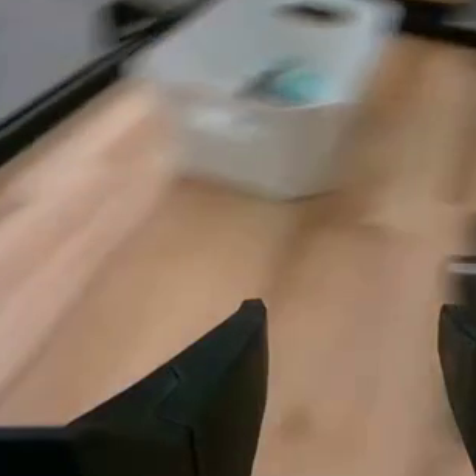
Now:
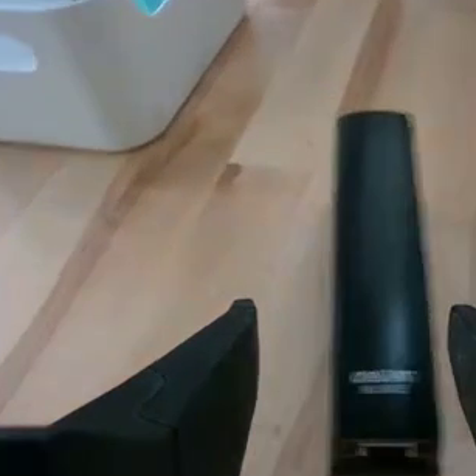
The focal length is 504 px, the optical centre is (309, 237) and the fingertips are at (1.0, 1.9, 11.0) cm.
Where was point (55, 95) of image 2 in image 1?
[259, 159]
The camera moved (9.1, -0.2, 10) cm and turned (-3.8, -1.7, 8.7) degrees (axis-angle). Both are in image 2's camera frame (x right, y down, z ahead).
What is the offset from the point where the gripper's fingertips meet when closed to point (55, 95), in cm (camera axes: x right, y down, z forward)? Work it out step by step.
Same point in image 1: (259, 159)
Lens distortion: small
Without the rotation = (259, 159) rotated by (3.8, 1.7, -8.7) degrees = (260, 132)
Disparity in x = 260 - 55 = 205 px
Pixels from centre = 260 - 309 = -49 px
Depth = (focal length × move right - pixels from centre × move ahead) / disparity = (504 × 9.1 - (-49) × 10) / 205 = (4586.4 - (-490)) / 205 = 5076.4 / 205 = 24.8 cm
Right of the camera ≈ -12.7 cm
Down from the camera ≈ -7.1 cm
From the fingertips = (right, down, depth) - fingertips = (-12.7, -7.1, 24.8) - (1.0, 1.9, 11.0) = (-13.7, -9.0, 13.8) cm
Between the fingers? no
